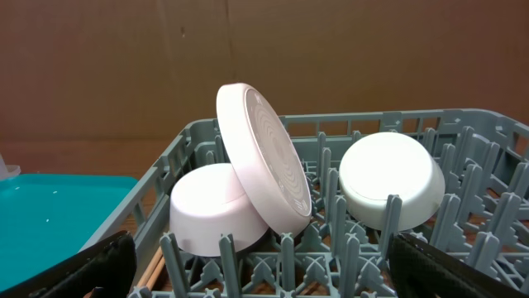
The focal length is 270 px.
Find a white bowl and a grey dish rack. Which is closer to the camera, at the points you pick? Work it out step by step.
White bowl: pixel (388, 165), depth ≈ 29.4 cm
Grey dish rack: pixel (473, 139), depth ≈ 42.1 cm
Compare the depths: 29.4 < 42.1
Closer: white bowl
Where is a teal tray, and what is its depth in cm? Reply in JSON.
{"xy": [55, 206], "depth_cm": 43.6}
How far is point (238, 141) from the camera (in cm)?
22.5
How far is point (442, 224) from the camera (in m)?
0.26
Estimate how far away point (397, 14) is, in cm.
50.4
